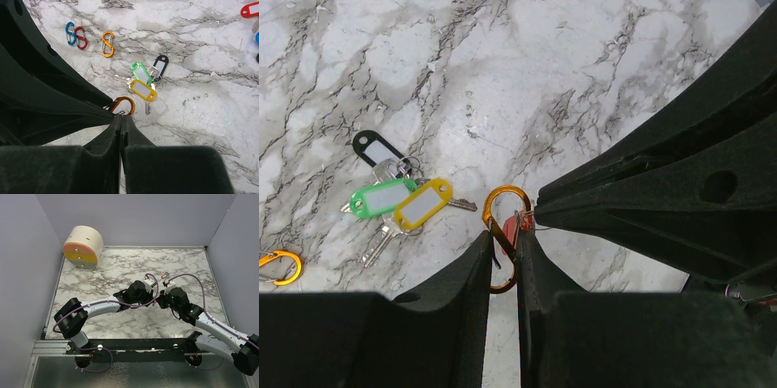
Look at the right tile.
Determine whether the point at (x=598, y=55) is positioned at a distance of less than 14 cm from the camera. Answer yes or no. no
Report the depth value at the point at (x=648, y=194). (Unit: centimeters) The camera is 9.2 cm from the point at (x=648, y=194).
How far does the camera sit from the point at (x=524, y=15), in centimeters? It's about 29.8 cm away.
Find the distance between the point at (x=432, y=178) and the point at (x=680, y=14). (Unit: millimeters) Roughly 341 mm.
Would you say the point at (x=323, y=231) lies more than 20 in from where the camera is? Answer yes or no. no
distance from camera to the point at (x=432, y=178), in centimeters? Estimated at 25.0 cm.
